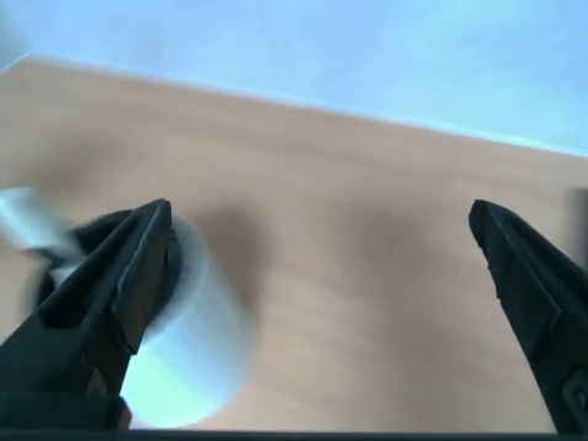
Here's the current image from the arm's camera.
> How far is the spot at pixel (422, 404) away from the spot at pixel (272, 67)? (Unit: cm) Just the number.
55.7
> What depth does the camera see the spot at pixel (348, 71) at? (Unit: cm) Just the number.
63.2
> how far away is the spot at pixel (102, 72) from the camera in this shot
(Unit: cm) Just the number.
87.3
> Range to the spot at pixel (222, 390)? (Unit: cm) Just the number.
44.3
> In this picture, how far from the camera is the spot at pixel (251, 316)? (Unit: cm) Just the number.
51.1
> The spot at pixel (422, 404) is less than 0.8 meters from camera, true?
yes
